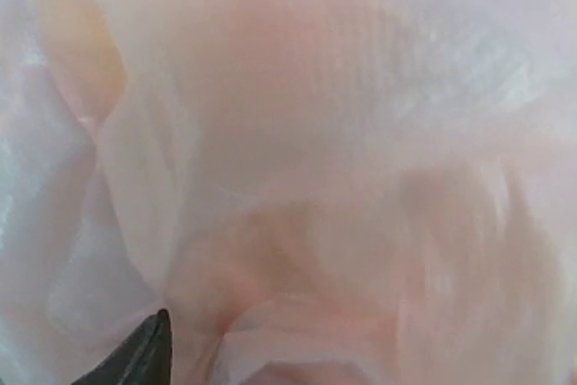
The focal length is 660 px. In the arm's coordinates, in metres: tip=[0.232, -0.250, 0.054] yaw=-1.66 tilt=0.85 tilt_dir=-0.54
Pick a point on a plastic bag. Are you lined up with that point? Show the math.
Plastic bag: pixel (372, 109)
Going straight down, the gripper lands at: (187, 325)
Gap right in the image ≈ 0.044 m
Gap up in the image ≈ 0.051 m
Image right, in the arm's axes = (cos(yaw), sin(yaw)) = (cos(-1.66), sin(-1.66)) = (-0.089, -0.996)
Image up, in the arm's axes = (-sin(yaw), cos(yaw)) = (0.996, -0.089)
Move = gap right × image right + gap up × image up = 0.044 × (-0.089, -0.996) + 0.051 × (0.996, -0.089) = (0.047, -0.048) m
Target = tip + move = (0.232, -0.250) + (0.047, -0.048) = (0.279, -0.298) m
Distance to move = √(0.047² + (-0.048)²) = 0.067 m
Lined up (within 0.02 m)? 0.067 ≥ 0.02, so no
